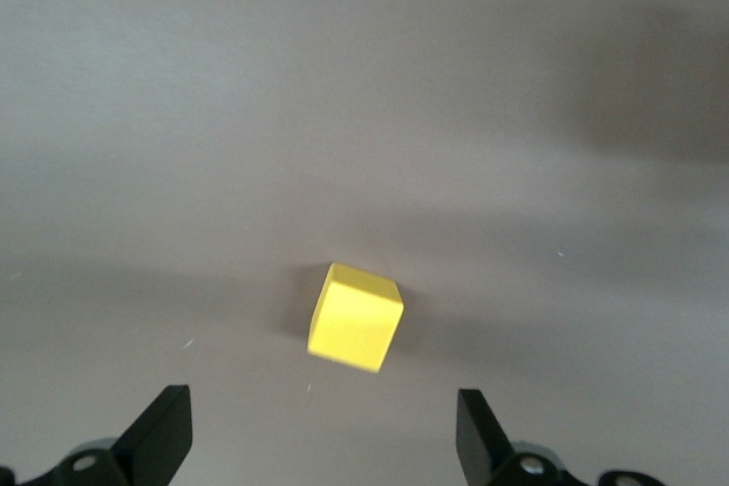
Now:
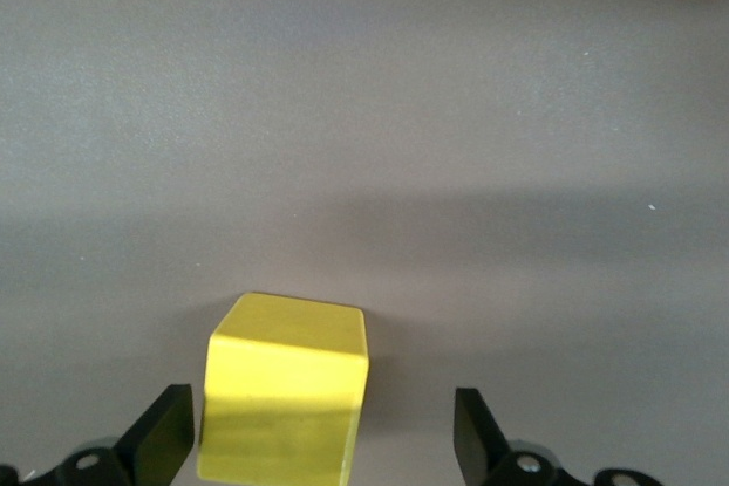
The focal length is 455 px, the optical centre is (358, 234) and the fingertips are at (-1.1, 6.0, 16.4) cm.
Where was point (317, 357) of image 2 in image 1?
[379, 300]
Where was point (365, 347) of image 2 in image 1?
[400, 299]
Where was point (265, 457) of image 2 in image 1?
[344, 345]
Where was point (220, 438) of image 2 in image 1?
[323, 331]
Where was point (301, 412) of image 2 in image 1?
[366, 326]
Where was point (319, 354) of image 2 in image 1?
[379, 299]
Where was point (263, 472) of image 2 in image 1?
[341, 352]
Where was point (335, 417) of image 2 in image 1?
[382, 332]
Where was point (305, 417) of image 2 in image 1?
[367, 329]
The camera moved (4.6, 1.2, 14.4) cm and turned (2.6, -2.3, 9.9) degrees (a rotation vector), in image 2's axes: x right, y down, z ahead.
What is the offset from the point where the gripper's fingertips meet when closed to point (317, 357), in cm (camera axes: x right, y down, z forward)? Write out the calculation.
Same point in image 1: (379, 300)
Lens distortion: small
Without the rotation = (379, 300) rotated by (-2.6, 2.3, -9.9) degrees = (410, 315)
Shift in x = 410 − 317 = 93 px
Pixels from centre = 410 − 358 = 52 px
Depth = (focal length × move right − pixels from centre × move ahead) / shift = (455 × 4.6 − 52 × 14.4) / 93 = (2093 − 748.8) / 93 = 1344.2 / 93 = 14.5 cm
Right of the camera = (x − centre x) × depth / focal length = (317 − 358) × 14.5 / 455 = -1.3 cm
Down from the camera = (y − centre y) × depth / focal length = (357 − 234) × 14.5 / 455 = 3.9 cm
Offset = (right, down, depth) − fingertips = (-1.3, 3.9, 14.5) − (-1.1, 6.0, 16.4) = (-0.2, -2.1, -1.9) cm
Between the fingers? no
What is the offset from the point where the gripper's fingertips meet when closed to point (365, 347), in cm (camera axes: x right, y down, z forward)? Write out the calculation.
Same point in image 1: (400, 299)
Lens distortion: small
Without the rotation = (400, 299) rotated by (-2.6, 2.3, -9.9) degrees = (431, 311)
Shift in x = 431 − 365 = 66 px
Pixels from centre = 431 − 358 = 73 px
Depth = (focal length × move right − pixels from centre × move ahead) / shift = (455 × 4.6 − 73 × 14.4) / 66 = (2093 − 1051.2) / 66 = 1041.8 / 66 = 15.8 cm
Right of the camera = (x − centre x) × depth / focal length = (365 − 358) × 15.8 / 455 = 0.2 cm
Down from the camera = (y − centre y) × depth / focal length = (347 − 234) × 15.8 / 455 = 3.9 cm
Offset = (right, down, depth) − fingertips = (0.2, 3.9, 15.8) − (-1.1, 6.0, 16.4) = (1.3, -2.1, -0.6) cm
Between the fingers? no
